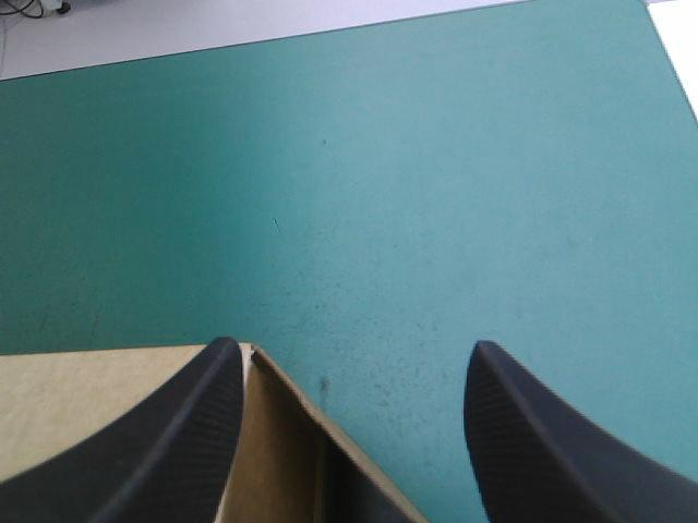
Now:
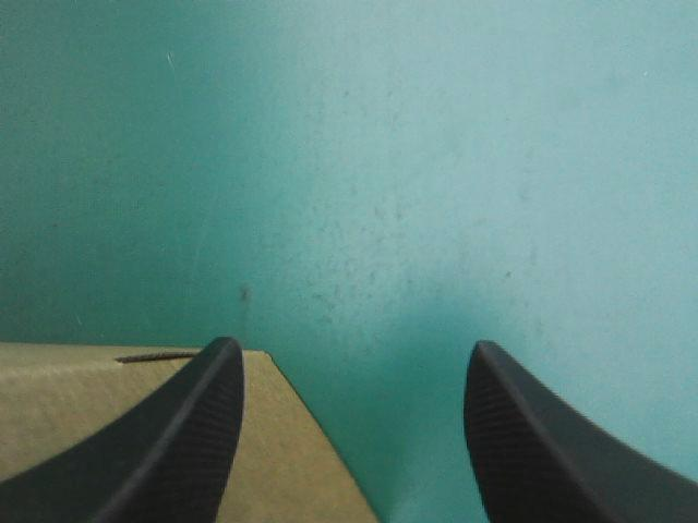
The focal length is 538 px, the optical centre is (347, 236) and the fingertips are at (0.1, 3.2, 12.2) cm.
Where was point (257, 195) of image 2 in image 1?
[333, 313]
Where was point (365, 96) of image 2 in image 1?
[409, 248]
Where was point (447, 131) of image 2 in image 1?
[466, 273]
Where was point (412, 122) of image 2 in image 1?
[441, 266]
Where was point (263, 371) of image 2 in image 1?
[343, 435]
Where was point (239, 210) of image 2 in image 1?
[320, 324]
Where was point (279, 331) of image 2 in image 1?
[350, 412]
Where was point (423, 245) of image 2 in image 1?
[453, 349]
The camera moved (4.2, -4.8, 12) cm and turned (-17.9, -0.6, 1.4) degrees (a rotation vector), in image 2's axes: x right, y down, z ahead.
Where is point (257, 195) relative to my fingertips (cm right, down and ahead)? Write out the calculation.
Match in image 1: (333, 313)
Lens distortion: small
Without the rotation = (333, 313) rotated by (17.9, 0.6, -1.4) degrees = (338, 144)
Parallax in x = 338 − 257 = 81 px
Pixels from centre = 338 − 347 = -9 px
Depth = (focal length × move right − pixels from centre × move ahead) ÷ parallax = (538 × 4.2 − (-9) × 12) ÷ 81 = (2259.6 − (-108)) ÷ 81 = 2367.6 ÷ 81 = 29.2 cm
Right of the camera = (x − centre x) × depth ÷ focal length = (257 − 347) × 29.2 ÷ 538 = -4.9 cm
Down from the camera = (y − centre y) × depth ÷ focal length = (195 − 236) × 29.2 ÷ 538 = -2.2 cm
Offset = (right, down, depth) − fingertips = (-4.9, -2.2, 29.2) − (0.1, 3.2, 12.2) = (-5.0, -5.4, 17.0) cm
Between the fingers? no
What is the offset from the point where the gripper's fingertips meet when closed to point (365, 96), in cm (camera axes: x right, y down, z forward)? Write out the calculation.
Match in image 1: (409, 248)
Lens distortion: small
Without the rotation = (409, 248) rotated by (17.9, 0.6, -1.4) degrees = (416, 74)
Parallax in x = 416 − 365 = 51 px
Pixels from centre = 416 − 347 = 69 px
Depth = (focal length × move right − pixels from centre × move ahead) ÷ parallax = (538 × 4.2 − 69 × 12) ÷ 51 = (2259.6 − 828) ÷ 51 = 1431.6 ÷ 51 = 28.1 cm
Right of the camera = (x − centre x) × depth ÷ focal length = (365 − 347) × 28.1 ÷ 538 = 0.9 cm
Down from the camera = (y − centre y) × depth ÷ focal length = (96 − 236) × 28.1 ÷ 538 = -7.3 cm
Offset = (right, down, depth) − fingertips = (0.9, -7.3, 28.1) − (0.1, 3.2, 12.2) = (0.8, -10.5, 15.9) cm
Between the fingers? no
